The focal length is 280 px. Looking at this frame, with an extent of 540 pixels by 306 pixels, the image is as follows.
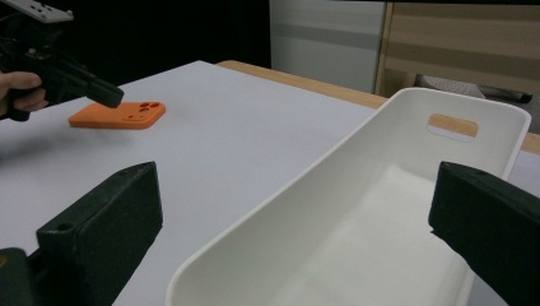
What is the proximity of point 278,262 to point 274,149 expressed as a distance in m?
0.193

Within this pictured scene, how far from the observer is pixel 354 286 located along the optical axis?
0.669 ft

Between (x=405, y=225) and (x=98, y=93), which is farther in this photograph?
(x=98, y=93)

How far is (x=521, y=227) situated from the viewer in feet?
0.210

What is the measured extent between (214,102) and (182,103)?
60mm

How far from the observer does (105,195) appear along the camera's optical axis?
0.067 m

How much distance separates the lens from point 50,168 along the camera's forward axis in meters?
0.360

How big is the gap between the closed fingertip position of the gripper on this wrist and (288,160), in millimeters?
231

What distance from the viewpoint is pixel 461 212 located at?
8.1 cm

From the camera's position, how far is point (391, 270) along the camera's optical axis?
212 mm

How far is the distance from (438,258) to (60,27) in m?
0.486

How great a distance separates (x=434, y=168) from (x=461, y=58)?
1.228 m

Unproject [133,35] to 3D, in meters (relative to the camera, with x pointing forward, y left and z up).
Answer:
(1.017, 0.504, 0.434)

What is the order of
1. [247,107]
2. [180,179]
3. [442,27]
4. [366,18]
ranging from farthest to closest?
1. [366,18]
2. [442,27]
3. [247,107]
4. [180,179]

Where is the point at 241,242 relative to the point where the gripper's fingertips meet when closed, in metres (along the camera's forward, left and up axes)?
(0.035, 0.024, -0.041)

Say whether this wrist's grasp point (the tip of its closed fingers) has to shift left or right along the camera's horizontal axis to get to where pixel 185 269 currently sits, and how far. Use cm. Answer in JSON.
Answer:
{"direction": "left", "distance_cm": 4.6}

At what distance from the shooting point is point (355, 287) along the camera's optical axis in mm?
203

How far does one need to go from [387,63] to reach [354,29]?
24.5 centimetres

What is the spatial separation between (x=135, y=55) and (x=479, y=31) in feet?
4.536

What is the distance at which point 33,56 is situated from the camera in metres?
0.337

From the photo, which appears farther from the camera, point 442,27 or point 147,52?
point 442,27

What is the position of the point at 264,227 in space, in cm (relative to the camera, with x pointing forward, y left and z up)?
(15.9, 0.3, -4.3)

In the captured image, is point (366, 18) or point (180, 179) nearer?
point (180, 179)

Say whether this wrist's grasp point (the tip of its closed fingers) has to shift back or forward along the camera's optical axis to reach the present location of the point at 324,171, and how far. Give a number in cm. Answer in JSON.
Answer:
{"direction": "forward", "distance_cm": 7.9}

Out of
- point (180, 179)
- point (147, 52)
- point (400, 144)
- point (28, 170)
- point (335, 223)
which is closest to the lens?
point (335, 223)

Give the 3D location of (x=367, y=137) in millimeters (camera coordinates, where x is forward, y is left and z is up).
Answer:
(230, -82, 13)

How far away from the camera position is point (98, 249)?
60mm
